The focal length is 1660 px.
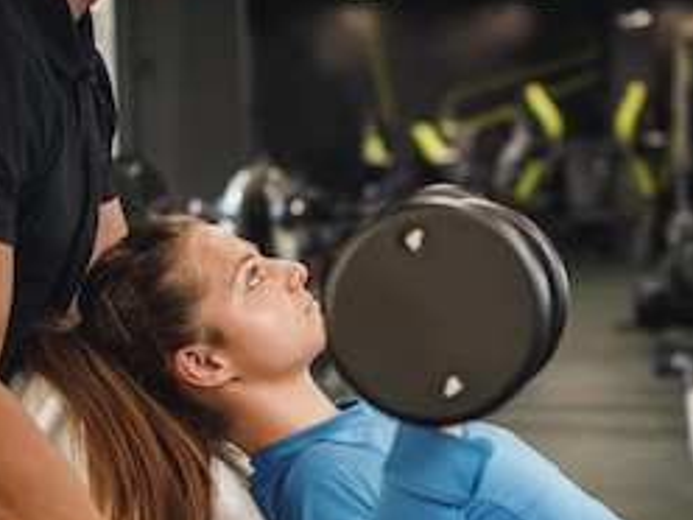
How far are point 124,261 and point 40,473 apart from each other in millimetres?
341

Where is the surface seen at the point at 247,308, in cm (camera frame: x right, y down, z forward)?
(-8, 4, 137)

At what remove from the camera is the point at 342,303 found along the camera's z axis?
3.31ft

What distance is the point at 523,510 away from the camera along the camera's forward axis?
4.17 ft

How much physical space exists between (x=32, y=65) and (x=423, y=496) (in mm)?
448

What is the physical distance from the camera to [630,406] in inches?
260

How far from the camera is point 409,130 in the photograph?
53.9 feet

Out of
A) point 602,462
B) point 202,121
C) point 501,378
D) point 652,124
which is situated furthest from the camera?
point 652,124

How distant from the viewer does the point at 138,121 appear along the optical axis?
7743 millimetres

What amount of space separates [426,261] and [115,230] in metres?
0.59

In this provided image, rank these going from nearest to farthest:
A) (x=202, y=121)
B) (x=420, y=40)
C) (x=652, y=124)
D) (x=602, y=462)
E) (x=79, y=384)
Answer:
(x=79, y=384)
(x=602, y=462)
(x=202, y=121)
(x=652, y=124)
(x=420, y=40)

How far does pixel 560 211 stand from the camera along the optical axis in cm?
1416

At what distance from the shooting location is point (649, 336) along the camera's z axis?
28.8 feet

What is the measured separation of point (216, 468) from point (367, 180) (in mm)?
13061

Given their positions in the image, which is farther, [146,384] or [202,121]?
[202,121]

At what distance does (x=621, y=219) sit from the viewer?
1445 cm

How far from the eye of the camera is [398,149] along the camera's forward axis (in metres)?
16.2

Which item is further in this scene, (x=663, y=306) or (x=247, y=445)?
(x=663, y=306)

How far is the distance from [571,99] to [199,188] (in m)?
9.21

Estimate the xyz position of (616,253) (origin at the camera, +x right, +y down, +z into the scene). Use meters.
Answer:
(2.39, -0.06, 14.60)

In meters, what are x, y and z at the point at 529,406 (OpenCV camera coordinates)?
(0.74, 0.60, 6.71)

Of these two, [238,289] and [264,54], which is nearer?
[238,289]

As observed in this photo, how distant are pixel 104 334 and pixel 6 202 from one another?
264 millimetres
